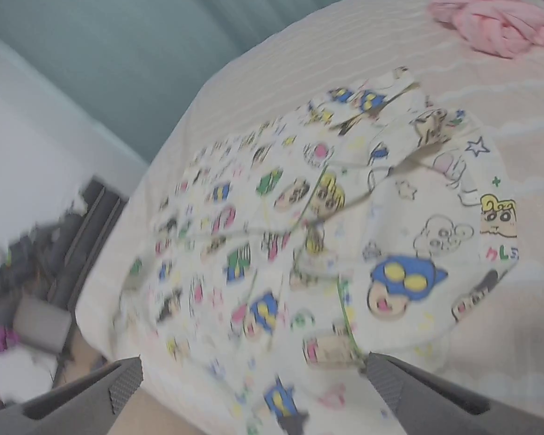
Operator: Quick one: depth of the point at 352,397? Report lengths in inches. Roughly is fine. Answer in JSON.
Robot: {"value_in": 5}
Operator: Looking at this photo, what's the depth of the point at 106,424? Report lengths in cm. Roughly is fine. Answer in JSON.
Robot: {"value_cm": 5}
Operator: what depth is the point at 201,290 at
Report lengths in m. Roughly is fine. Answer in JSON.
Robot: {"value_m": 0.31}
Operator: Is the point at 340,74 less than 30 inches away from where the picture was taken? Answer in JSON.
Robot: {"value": true}
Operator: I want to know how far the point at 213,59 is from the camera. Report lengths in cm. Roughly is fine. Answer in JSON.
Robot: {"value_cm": 143}
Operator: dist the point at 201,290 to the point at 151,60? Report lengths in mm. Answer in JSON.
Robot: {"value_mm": 1838}
